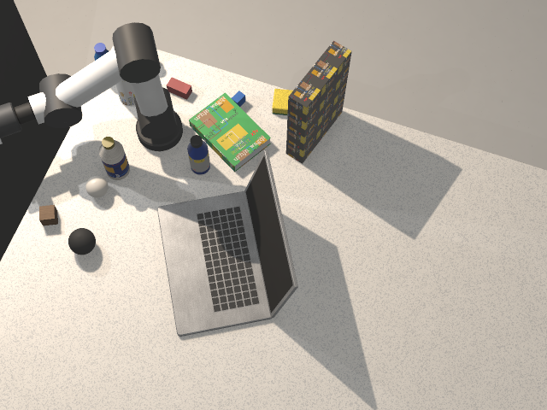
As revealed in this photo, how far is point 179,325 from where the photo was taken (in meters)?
2.01

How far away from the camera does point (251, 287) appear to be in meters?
2.05

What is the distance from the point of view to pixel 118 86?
218.6 cm

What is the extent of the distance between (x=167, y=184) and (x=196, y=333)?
1.344 feet

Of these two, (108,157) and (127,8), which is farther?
(127,8)

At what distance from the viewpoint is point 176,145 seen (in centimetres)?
222.3

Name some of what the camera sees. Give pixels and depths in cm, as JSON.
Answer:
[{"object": "ball", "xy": [97, 186], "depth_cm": 211.3}, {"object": "block", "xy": [179, 88], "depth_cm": 225.9}]

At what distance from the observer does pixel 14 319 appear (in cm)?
202.7

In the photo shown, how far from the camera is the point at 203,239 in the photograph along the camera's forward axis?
2.10 m

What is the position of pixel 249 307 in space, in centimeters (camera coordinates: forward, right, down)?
(203.1, -5.9, 24.8)

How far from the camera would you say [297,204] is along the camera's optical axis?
2155 millimetres

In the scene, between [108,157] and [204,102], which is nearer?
[108,157]

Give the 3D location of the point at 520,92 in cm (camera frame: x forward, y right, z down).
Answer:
(322.9, 95.6, -43.4)

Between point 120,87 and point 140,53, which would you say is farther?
point 120,87

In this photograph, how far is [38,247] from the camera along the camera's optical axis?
2.10m

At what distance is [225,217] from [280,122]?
0.32 m

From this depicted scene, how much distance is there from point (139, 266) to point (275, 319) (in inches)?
14.33

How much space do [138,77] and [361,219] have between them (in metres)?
0.67
